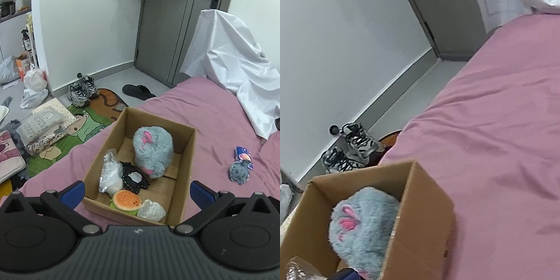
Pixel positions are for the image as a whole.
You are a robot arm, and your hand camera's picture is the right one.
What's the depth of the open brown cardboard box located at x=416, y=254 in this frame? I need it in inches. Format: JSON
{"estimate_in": 11.7}
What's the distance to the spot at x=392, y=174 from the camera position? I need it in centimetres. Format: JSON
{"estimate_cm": 35.9}
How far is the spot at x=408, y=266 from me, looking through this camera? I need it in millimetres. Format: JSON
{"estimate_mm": 283}
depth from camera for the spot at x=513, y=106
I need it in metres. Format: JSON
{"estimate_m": 0.478}
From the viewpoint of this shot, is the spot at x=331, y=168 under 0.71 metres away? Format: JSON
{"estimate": false}
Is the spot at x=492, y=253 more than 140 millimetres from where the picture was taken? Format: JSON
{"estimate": true}
